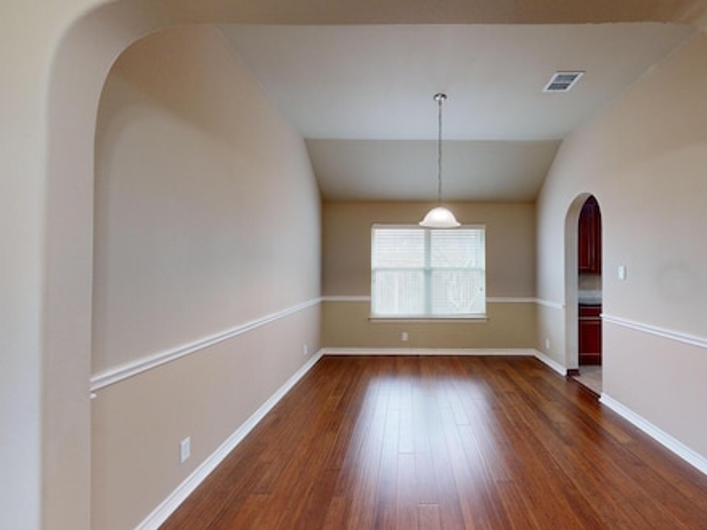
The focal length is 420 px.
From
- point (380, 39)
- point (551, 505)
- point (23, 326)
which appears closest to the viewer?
point (23, 326)

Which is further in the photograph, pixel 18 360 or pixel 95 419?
pixel 95 419

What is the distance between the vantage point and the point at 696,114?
241cm

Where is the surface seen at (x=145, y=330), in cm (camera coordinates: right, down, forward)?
(-96, 31, 211)

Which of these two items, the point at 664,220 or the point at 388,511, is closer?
the point at 388,511

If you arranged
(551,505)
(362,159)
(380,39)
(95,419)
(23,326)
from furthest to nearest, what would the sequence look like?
1. (362,159)
2. (380,39)
3. (551,505)
4. (95,419)
5. (23,326)

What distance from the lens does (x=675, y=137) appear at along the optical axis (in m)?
2.63

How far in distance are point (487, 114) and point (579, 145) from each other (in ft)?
3.77

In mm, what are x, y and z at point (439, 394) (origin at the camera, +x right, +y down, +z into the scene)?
(912, 1337, 4226)

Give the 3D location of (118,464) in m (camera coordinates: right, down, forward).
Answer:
(-0.99, 0.86, 1.94)

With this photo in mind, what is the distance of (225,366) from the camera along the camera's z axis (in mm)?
2986

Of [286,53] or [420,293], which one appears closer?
[286,53]

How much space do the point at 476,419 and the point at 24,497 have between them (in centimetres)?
298

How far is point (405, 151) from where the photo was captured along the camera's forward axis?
17.2 ft

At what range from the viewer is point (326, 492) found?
242 centimetres

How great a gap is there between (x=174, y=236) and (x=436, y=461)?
213cm

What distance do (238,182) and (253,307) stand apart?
996 millimetres

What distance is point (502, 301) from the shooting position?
608 centimetres

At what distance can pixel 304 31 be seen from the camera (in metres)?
2.68

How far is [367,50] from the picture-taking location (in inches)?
113

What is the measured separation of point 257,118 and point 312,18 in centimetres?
228

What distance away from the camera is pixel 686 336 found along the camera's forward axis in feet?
8.36

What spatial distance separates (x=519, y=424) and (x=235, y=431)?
2.22 m
